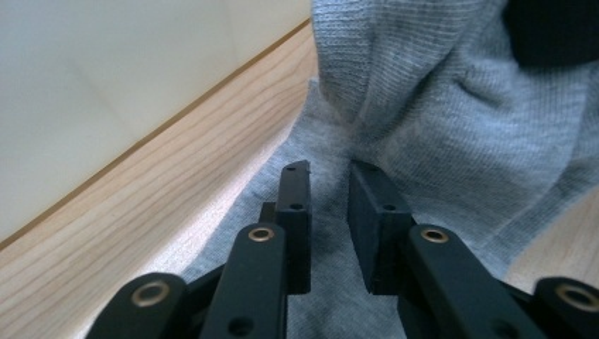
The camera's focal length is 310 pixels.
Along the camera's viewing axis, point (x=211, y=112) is 142 millimetres out.
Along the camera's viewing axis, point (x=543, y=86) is 67 millimetres out.
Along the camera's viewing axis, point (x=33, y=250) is 111 millimetres out.
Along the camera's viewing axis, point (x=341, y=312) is 88 millimetres out.
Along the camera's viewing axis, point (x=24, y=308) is 102 millimetres out.
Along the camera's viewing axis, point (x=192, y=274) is 97 millimetres out.
